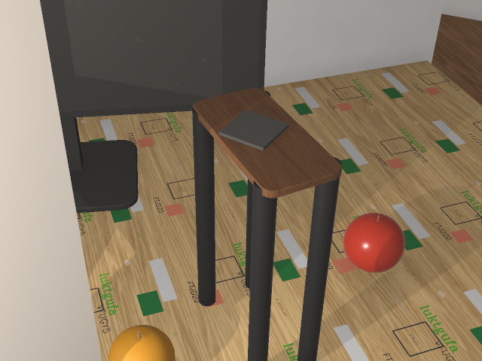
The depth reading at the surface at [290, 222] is 95.7 centimetres.
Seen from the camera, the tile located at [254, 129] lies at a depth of 63.6 centimetres.
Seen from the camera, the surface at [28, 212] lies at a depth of 52.7 centimetres.
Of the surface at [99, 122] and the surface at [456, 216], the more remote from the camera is the surface at [99, 122].
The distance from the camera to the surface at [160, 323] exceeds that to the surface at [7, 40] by 36.2 centimetres.
